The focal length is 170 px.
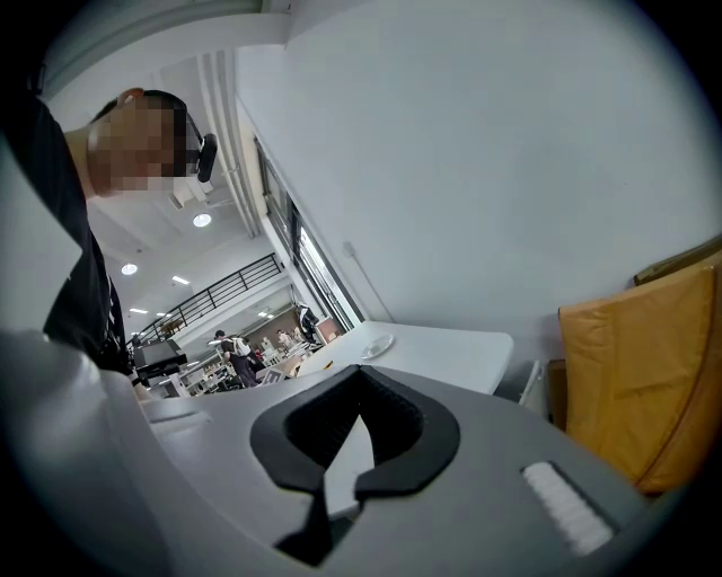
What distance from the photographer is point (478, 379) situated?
0.774ft

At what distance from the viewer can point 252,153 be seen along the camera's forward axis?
2.665m

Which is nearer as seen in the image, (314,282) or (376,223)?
(376,223)

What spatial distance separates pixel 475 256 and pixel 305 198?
49.34 inches

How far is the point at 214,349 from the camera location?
14.015 feet

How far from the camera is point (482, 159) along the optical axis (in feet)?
0.981

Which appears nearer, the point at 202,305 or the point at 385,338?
the point at 385,338

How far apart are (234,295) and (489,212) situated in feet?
20.369

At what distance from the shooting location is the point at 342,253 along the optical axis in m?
1.160

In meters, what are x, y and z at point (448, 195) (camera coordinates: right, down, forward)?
(0.246, -0.240, 0.420)

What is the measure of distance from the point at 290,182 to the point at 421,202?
1294mm

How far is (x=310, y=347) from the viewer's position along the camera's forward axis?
400.6 cm

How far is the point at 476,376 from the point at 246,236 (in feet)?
21.450

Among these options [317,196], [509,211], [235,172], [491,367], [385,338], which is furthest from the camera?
[235,172]

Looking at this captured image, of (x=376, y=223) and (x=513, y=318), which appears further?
(x=376, y=223)

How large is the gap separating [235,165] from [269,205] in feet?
4.767

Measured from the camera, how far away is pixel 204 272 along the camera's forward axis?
4360 mm

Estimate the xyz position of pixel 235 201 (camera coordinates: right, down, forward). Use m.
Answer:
(-3.290, -2.092, 3.649)

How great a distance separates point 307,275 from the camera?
3933 mm

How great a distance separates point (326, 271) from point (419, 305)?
7.149 ft

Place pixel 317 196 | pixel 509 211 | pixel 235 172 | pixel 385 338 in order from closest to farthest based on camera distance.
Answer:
1. pixel 509 211
2. pixel 385 338
3. pixel 317 196
4. pixel 235 172

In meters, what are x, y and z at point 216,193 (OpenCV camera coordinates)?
(-3.825, -2.319, 3.414)

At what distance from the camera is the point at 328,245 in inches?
50.70
